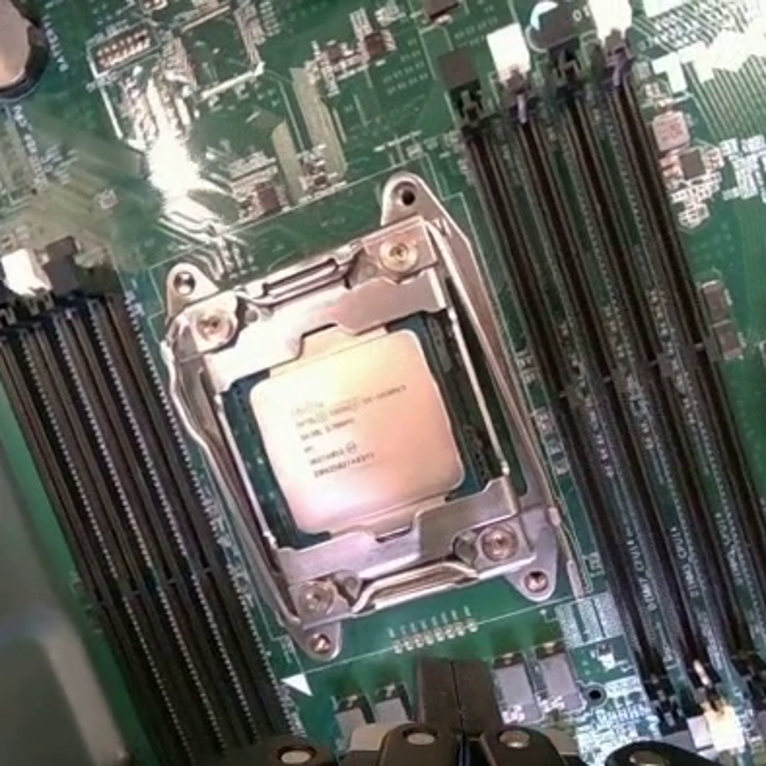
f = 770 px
In reality, the cpu at x=350, y=430 is 0.043 metres wide.
Measured point to point, the green motherboard at x=685, y=117 and the cpu at x=350, y=430 are 0.100 metres apart.
